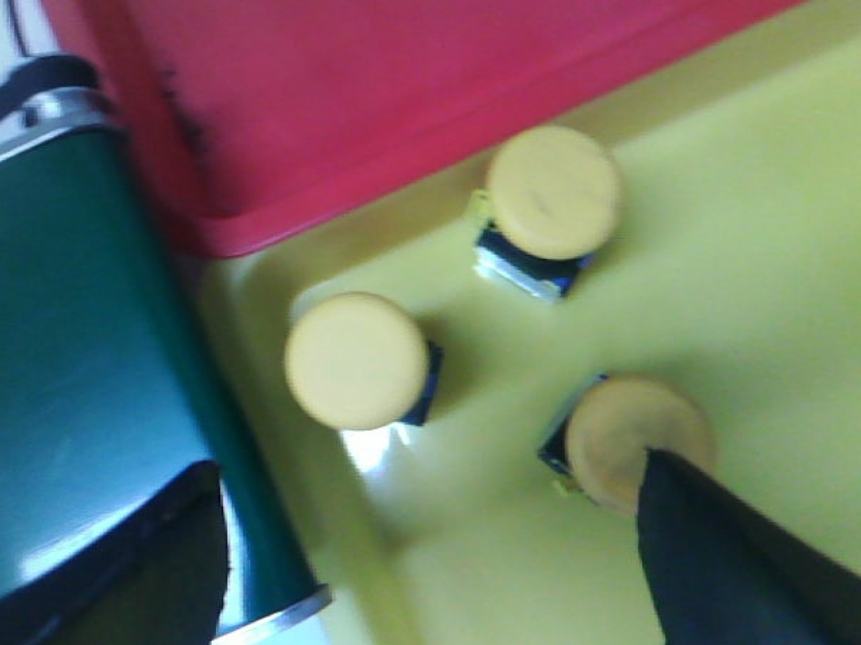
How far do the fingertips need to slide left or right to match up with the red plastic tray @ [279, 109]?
Left: 2.6 inches.
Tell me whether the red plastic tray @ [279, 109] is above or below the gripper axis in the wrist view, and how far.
Up: 2.0 inches.
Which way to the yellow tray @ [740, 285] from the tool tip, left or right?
Right.
